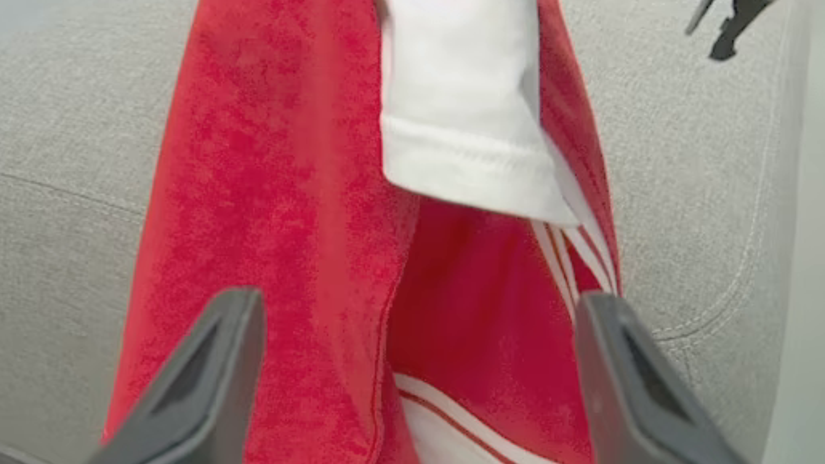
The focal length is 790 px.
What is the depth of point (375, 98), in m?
0.21
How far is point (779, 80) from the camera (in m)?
0.52
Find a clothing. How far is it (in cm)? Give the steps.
Position in the image: (377, 180)
Endpoints: (164, 143), (612, 244)
Apparent size = sqrt((612 - 164)^2 + (244 - 143)^2) = 459 px
Physical size ≈ 12.9 cm
Depth = focal length * physical size / apparent size = 790 * 12.9 / 459 = 22.2 cm
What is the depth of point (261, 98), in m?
0.22
